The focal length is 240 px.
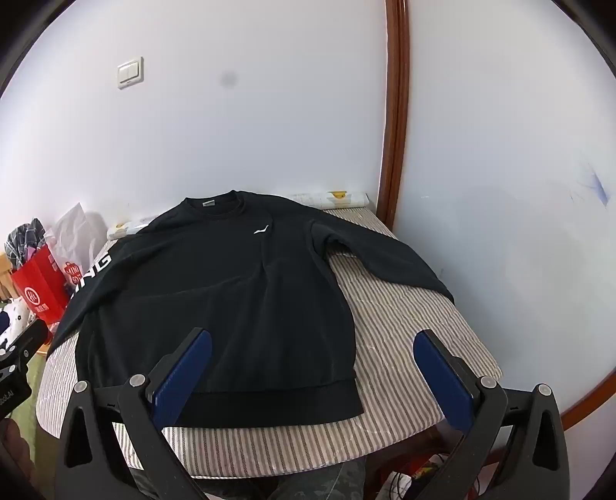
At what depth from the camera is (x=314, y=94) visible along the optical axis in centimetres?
59.7

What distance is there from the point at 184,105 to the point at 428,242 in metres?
0.851

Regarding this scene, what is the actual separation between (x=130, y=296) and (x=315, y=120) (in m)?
0.695

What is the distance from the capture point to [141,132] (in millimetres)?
515

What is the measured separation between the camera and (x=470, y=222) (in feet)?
1.644

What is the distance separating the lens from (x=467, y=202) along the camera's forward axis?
0.501 m

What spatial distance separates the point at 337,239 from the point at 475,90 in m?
0.539

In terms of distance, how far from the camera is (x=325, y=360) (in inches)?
12.17

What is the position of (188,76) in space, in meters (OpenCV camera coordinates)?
(-0.366, -0.552, 0.467)

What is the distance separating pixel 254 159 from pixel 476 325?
2.595ft

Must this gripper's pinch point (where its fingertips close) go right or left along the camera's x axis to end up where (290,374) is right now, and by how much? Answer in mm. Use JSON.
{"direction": "left", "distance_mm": 30}

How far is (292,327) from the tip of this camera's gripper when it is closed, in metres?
0.233

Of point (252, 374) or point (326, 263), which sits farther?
point (326, 263)

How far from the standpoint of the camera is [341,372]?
29.4 cm

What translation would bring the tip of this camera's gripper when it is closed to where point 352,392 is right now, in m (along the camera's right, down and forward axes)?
(0.049, 0.128, 0.146)

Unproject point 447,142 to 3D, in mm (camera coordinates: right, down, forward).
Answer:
(368, -333, 519)

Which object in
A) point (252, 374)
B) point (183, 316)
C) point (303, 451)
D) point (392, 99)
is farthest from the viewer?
point (392, 99)

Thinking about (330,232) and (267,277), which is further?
(330,232)

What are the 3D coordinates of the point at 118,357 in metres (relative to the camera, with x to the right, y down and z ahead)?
(-0.330, 0.157, 0.284)

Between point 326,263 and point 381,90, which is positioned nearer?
point 326,263

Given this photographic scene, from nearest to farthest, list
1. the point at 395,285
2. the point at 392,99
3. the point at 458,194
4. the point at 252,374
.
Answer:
the point at 252,374 → the point at 395,285 → the point at 458,194 → the point at 392,99

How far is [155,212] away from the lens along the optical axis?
667mm

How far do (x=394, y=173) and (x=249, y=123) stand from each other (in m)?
0.499

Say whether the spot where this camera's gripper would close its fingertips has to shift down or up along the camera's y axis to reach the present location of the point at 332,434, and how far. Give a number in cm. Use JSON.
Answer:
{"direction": "down", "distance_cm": 16.4}

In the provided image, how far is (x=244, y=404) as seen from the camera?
0.848 feet

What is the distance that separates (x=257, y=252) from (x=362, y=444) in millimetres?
440

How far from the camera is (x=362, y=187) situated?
80.1 centimetres
